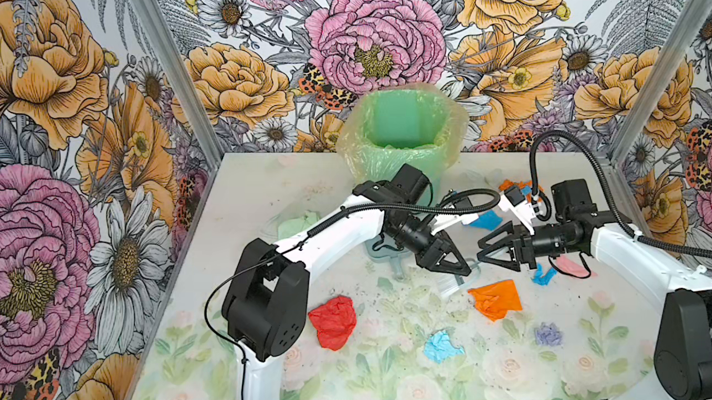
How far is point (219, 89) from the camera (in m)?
1.086
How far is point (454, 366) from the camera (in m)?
0.856
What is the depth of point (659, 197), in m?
1.098
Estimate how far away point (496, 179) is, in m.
1.188
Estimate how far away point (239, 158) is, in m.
1.230
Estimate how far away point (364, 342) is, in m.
0.885
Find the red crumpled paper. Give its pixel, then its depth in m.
(334, 320), 0.887 m
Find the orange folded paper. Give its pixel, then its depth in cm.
(495, 300), 91.3 cm
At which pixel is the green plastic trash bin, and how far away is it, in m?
(424, 128), 1.092 m
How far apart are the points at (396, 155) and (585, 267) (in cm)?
42.4
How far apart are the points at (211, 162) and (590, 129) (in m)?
1.110
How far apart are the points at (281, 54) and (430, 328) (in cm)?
72.6
